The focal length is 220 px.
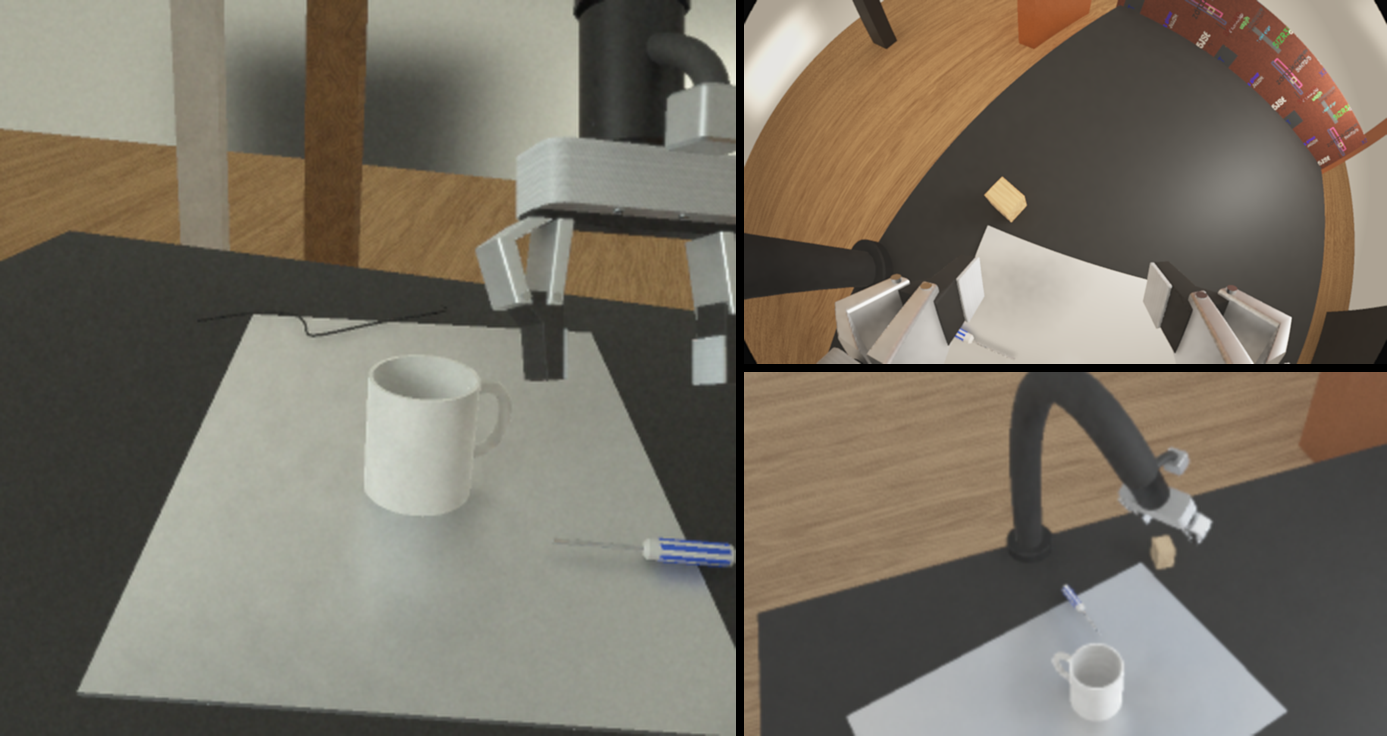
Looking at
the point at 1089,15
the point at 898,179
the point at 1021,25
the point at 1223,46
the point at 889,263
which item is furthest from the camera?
the point at 1089,15

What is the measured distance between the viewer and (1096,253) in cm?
28.8

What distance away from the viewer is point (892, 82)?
1242 millimetres

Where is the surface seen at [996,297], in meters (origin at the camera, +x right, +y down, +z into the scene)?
(-0.088, 0.149, 0.251)

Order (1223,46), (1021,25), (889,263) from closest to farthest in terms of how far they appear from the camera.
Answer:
(889,263) → (1223,46) → (1021,25)

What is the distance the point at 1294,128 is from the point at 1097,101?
0.762 metres

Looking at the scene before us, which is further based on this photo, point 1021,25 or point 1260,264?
point 1021,25

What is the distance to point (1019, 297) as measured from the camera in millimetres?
255

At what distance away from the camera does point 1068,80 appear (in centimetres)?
39.3

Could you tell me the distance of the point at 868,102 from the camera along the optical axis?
1.160 meters

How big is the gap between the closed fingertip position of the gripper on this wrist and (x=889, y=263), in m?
0.301

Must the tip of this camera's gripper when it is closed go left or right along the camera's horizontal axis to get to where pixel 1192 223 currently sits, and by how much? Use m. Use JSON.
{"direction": "right", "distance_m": 0.206}

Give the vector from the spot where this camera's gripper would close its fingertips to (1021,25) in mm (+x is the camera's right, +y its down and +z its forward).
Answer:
(-315, -1158, 1199)

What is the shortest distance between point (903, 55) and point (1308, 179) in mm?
2641

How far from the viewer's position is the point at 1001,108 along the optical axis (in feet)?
1.163

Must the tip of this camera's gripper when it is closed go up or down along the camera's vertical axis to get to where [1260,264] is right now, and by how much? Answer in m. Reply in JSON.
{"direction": "down", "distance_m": 0.117}

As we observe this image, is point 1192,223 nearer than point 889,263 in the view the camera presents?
No

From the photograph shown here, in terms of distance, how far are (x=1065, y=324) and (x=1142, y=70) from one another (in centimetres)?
50.1

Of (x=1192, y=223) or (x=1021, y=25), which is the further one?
(x=1021, y=25)

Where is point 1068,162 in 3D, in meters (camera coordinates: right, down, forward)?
(0.004, -0.029, 0.331)

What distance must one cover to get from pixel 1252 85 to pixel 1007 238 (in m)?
0.824

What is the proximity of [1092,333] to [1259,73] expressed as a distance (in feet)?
2.677

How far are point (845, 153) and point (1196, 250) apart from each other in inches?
75.44

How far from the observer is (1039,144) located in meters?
0.337

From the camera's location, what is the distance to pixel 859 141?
1.047m

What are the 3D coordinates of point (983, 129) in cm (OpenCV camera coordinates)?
(-13.3, -8.5, 33.7)

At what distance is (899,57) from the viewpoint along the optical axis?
1.348 metres
